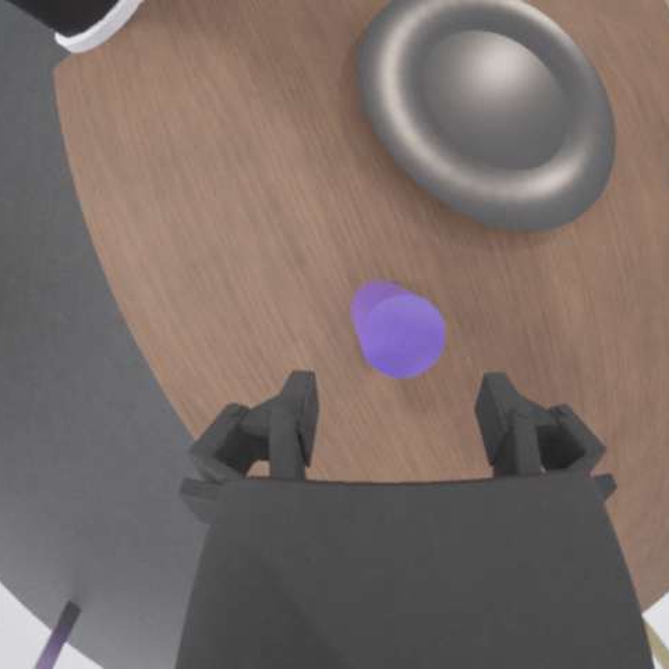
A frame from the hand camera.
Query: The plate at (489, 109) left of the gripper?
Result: no
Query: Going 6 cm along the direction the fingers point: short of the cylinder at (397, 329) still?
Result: no
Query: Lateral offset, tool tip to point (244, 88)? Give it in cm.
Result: About 9.8 cm left.
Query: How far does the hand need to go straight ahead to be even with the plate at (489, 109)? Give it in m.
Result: 0.167 m in the pointing direction.
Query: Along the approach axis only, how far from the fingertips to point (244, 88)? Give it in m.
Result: 0.155 m ahead.
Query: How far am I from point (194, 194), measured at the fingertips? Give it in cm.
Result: I'd put it at 18.7 cm.
